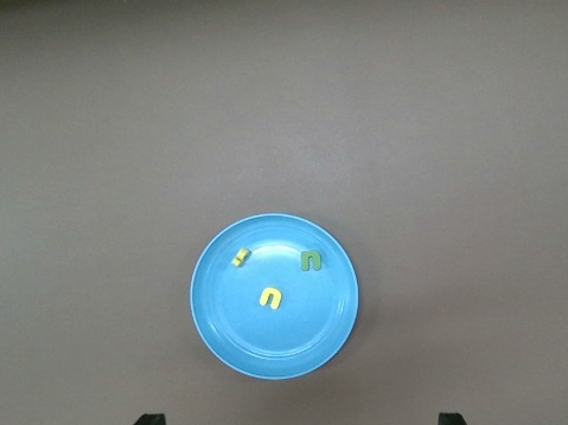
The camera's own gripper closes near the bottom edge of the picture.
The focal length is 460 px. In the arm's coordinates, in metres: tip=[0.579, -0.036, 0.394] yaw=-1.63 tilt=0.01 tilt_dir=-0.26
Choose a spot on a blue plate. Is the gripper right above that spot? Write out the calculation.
Blue plate: at (284, 339)
Going straight down, the gripper lands at: (324, 274)
Error right in the image ≈ -0.051 m
Error up in the image ≈ -0.078 m
Image right, in the arm's axes = (cos(yaw), sin(yaw)) = (cos(-1.63), sin(-1.63)) = (-0.059, -0.998)
Image up, in the arm's axes = (-sin(yaw), cos(yaw)) = (0.998, -0.059)
Move = error right · image right + error up · image up = -0.051 · (-0.059, -0.998) + (-0.078) · (0.998, -0.059) = (-0.075, 0.056) m
Goal = tip + move = (0.579, -0.036) + (-0.075, 0.056) = (0.504, 0.020) m
Distance to move = √((-0.075)² + 0.056²) = 0.094 m
Lined up (within 0.02 m)? 0.094 ≥ 0.02, so no
